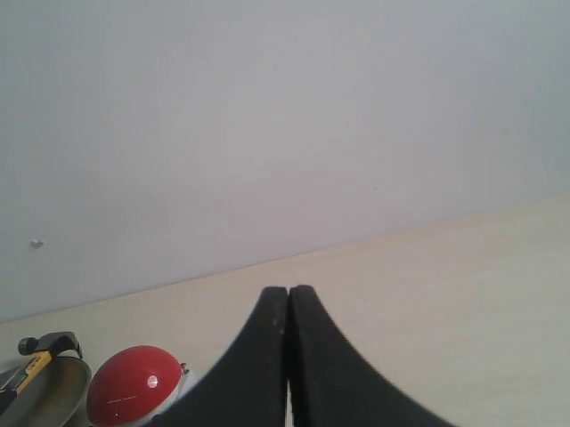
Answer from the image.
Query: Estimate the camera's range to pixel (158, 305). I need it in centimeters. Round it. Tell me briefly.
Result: Depth: 70 cm.
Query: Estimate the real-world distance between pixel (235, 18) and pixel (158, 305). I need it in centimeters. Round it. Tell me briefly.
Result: Around 45 cm, point to point.
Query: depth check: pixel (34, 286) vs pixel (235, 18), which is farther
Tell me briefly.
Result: That would be pixel (34, 286).
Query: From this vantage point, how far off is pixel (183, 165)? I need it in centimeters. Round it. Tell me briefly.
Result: Somewhere near 68 cm.
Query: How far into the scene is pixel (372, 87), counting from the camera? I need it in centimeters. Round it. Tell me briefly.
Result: Around 65 cm.
